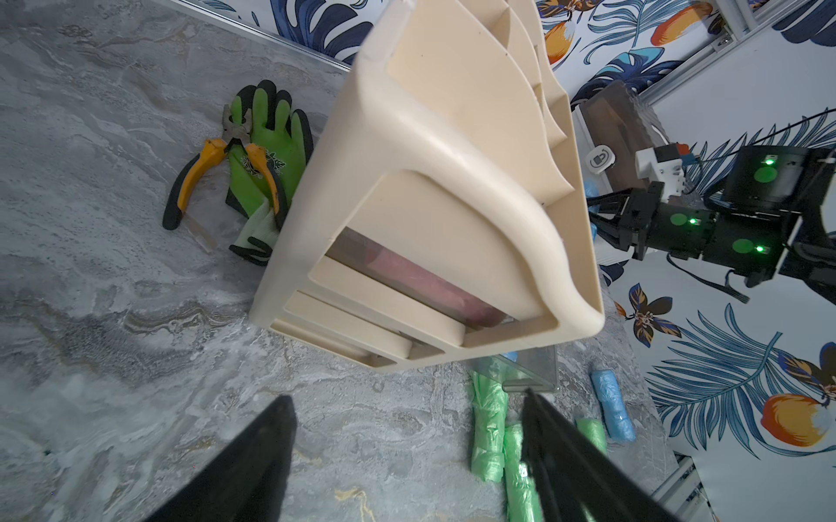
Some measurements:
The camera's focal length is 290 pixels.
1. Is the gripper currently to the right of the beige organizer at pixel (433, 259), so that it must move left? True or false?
False
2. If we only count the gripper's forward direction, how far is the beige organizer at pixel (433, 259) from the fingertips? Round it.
2 in
